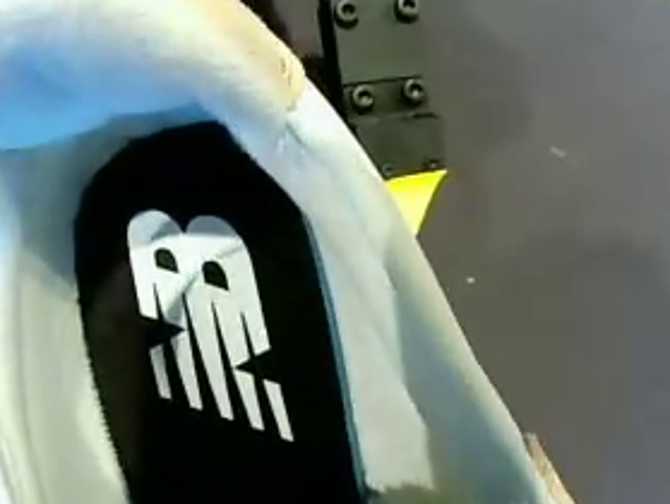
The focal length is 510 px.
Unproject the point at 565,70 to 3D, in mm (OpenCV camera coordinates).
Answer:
(91, -76, 180)

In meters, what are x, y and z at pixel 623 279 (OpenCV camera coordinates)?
(0.108, 0.007, 0.168)

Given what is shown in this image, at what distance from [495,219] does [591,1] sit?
12.5 centimetres

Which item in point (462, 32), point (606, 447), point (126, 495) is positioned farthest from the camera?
point (462, 32)

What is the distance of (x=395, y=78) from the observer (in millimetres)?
109

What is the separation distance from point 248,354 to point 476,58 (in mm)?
137

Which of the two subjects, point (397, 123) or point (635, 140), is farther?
point (635, 140)

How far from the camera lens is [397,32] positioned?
0.349ft

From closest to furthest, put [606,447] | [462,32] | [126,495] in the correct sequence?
[126,495]
[606,447]
[462,32]

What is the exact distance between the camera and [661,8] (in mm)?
196

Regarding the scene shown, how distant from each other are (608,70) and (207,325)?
18.7 cm

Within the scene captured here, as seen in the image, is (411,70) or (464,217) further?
(464,217)

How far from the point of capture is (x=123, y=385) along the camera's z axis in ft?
0.35

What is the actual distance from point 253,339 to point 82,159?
0.185ft

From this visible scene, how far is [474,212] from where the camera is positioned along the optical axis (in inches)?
6.52

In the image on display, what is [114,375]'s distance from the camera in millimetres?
106

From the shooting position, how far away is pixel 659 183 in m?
0.18

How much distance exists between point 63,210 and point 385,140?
0.239ft

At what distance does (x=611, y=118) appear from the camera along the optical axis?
0.587 feet

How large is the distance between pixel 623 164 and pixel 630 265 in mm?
41

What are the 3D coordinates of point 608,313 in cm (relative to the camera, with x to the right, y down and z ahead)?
(10.0, 1.9, 16.5)

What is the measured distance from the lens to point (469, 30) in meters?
0.18

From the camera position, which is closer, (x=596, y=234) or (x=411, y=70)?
(x=411, y=70)
